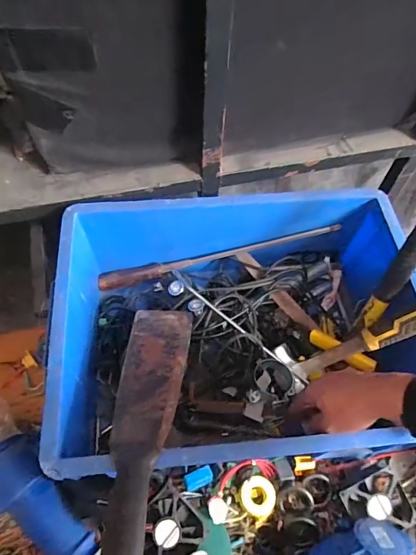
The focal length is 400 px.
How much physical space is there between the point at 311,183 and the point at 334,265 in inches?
14.72

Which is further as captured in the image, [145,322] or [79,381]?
[145,322]

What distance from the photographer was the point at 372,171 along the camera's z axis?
108.3 centimetres

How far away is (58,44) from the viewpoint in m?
0.46

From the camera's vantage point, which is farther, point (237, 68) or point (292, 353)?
point (292, 353)

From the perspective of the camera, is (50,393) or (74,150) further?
(74,150)

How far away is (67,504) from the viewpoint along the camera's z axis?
0.50 metres

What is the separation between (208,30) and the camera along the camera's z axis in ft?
1.43

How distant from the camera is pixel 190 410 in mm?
602

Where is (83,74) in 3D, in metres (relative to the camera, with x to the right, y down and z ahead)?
(-0.152, -0.249, 0.497)

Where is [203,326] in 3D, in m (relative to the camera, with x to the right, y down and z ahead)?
(-0.007, 0.072, 0.593)

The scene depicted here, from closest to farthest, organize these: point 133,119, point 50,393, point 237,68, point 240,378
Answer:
point 50,393
point 237,68
point 133,119
point 240,378

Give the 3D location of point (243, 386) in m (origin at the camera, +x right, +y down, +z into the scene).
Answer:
(0.053, 0.165, 0.608)

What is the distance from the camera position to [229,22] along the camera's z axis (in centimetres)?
43.7

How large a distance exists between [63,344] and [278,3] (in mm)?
462

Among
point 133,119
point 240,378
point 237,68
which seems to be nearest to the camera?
point 237,68

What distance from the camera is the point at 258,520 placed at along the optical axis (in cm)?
53.5

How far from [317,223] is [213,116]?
0.792 feet

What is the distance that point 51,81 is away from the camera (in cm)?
49.6

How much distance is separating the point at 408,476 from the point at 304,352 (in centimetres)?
22.7

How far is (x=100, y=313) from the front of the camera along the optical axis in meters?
0.66

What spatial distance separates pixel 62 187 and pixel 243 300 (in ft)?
1.06

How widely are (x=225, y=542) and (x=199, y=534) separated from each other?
0.04 metres
